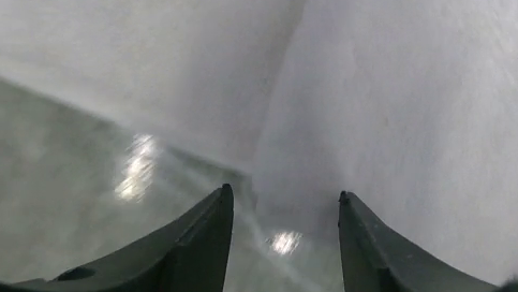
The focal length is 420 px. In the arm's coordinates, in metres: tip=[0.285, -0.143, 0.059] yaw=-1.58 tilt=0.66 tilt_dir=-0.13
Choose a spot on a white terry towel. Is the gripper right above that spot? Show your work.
White terry towel: at (467, 31)
Going straight down, the gripper lands at: (280, 165)
Error right in the image ≈ 0.065 m
Error up in the image ≈ 0.059 m
Image right, in the arm's axes = (cos(yaw), sin(yaw)) = (cos(-1.58), sin(-1.58)) = (-0.009, -1.000)
Image up, in the arm's axes = (-sin(yaw), cos(yaw)) = (1.000, -0.009)
Move = error right * image right + error up * image up = 0.065 * (-0.009, -1.000) + 0.059 * (1.000, -0.009) = (0.058, -0.066) m
Goal = tip + move = (0.285, -0.143) + (0.058, -0.066) = (0.343, -0.209) m
Distance to move = sqrt(0.058^2 + (-0.066)^2) = 0.088 m
Lined up (within 0.02 m)? 0.088 >= 0.02, so no
